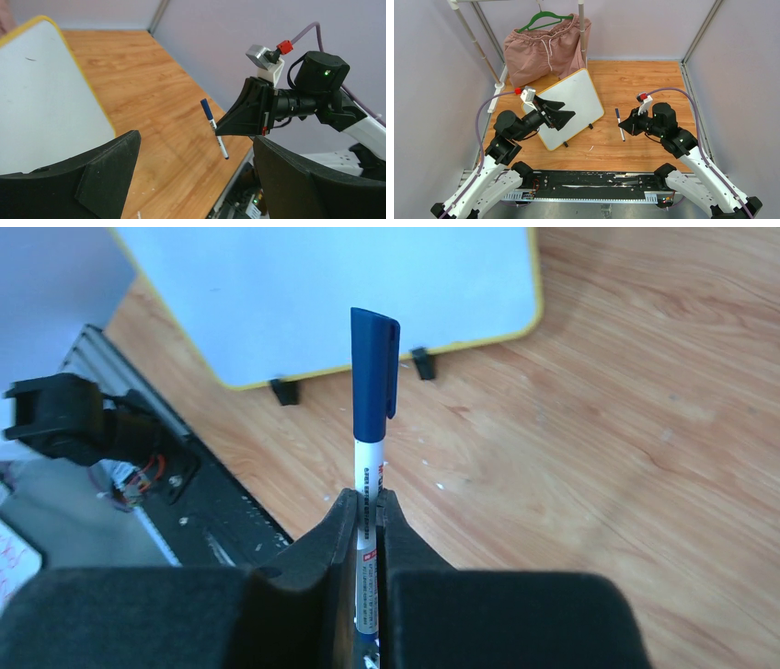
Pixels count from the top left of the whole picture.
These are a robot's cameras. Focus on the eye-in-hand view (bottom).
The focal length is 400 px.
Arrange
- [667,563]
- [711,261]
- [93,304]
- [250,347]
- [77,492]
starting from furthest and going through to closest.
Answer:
1. [93,304]
2. [77,492]
3. [250,347]
4. [711,261]
5. [667,563]

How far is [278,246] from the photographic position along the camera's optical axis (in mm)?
323

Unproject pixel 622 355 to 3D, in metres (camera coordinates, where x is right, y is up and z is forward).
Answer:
(0.189, 0.072, 0.312)

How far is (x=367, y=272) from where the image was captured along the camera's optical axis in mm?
320

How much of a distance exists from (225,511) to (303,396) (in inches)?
6.37

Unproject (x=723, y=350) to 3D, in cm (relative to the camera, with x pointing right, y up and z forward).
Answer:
(24.5, 6.9, 28.4)

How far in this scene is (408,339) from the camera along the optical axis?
1.153ft

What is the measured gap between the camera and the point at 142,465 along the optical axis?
0.503 metres

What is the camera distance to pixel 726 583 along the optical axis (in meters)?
0.260

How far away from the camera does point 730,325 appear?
0.935ft

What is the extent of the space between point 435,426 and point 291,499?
0.174 m

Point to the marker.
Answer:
(371, 411)

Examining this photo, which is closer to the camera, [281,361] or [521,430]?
[521,430]

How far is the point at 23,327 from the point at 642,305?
82.9 centimetres

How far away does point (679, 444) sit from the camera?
0.285 meters

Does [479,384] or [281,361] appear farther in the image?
[281,361]

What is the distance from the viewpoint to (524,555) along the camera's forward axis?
1.033ft

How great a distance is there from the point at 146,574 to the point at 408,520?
334mm
